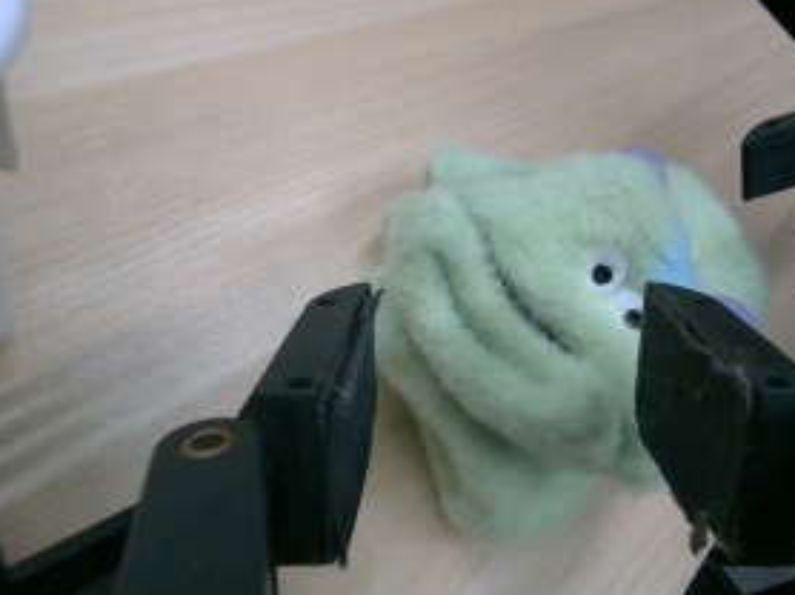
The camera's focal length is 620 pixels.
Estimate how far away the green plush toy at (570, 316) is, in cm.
14.0
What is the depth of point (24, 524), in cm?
10.5
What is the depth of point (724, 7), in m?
0.354
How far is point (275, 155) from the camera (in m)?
0.166
